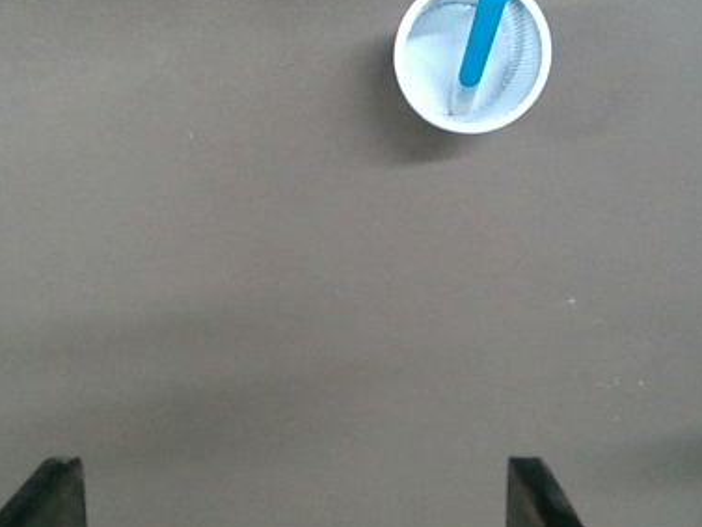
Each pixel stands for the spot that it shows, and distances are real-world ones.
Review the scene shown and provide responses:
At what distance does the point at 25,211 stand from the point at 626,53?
45.4 cm

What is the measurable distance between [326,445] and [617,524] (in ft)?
0.79

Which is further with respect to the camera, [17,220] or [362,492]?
[362,492]

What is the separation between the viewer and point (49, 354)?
0.56 meters

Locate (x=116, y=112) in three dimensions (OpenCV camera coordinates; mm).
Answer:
(-171, -110, 515)

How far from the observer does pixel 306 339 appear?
21.84 inches

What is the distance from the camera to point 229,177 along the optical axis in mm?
526

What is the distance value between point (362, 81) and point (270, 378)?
0.24 metres

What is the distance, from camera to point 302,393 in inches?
22.25

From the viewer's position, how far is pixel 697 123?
1.697 feet

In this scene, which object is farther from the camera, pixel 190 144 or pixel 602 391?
pixel 602 391

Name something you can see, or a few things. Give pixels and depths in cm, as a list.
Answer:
- marker [481, 28]: 41.8 cm

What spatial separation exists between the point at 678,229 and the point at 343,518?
13.47 inches

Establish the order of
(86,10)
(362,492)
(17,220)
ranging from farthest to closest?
(362,492) → (17,220) → (86,10)

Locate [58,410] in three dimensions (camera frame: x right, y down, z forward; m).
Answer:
(-0.232, 0.116, 0.569)

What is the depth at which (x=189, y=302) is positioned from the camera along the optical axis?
1.798ft

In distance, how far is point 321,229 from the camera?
0.54m

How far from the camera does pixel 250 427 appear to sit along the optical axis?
0.57 m
